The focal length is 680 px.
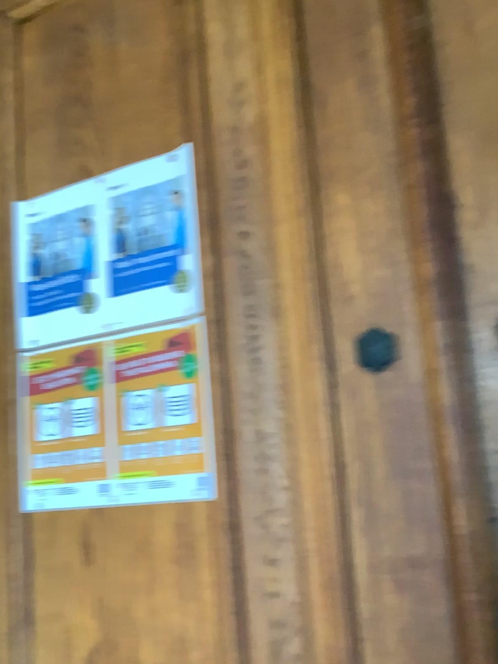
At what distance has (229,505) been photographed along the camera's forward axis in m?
1.04

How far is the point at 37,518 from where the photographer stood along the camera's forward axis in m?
1.25

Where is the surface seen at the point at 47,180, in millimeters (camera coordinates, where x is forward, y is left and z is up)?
(1363, 398, 300)

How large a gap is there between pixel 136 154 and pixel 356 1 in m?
0.46

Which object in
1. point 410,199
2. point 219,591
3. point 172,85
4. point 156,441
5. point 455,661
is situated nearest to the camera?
point 455,661

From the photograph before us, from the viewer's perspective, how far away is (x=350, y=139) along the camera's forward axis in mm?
1054

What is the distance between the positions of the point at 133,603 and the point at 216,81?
2.94 ft

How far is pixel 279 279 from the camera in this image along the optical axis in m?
1.08

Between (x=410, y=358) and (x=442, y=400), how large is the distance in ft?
0.26

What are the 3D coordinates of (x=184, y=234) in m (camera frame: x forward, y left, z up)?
(1.17, 0.11, 0.17)

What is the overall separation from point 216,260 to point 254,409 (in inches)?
10.0

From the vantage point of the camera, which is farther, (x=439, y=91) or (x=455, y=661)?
(x=439, y=91)

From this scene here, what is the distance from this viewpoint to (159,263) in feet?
3.92

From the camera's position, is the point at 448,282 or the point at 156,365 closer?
the point at 448,282

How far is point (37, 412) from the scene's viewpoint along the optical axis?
129cm

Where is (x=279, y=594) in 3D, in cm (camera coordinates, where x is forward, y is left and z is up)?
(100, -5, -39)

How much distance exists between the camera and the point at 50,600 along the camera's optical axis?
1.21 meters

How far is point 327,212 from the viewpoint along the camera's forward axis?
41.4 inches

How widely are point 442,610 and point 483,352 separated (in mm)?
350

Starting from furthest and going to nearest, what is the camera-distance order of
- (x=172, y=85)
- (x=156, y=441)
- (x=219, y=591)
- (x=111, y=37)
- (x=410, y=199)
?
(x=111, y=37) → (x=172, y=85) → (x=156, y=441) → (x=219, y=591) → (x=410, y=199)

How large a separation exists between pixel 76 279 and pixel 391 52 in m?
0.68

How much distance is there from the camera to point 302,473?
3.28ft

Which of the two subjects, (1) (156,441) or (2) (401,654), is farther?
(1) (156,441)
